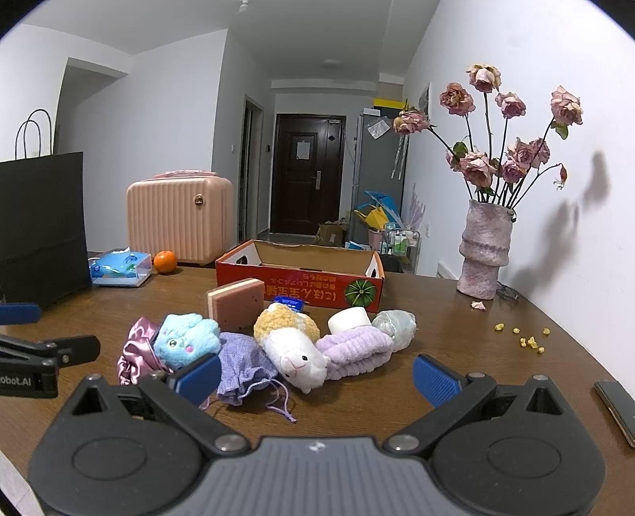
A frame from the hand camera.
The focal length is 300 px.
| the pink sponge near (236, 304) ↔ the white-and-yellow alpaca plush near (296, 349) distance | 164 mm. |
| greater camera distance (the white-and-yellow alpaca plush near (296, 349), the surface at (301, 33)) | The surface at (301, 33). |
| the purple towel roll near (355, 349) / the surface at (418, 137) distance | 2576 mm. |
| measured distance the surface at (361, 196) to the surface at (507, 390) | 3194 mm. |
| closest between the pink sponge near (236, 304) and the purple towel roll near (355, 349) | The purple towel roll. |
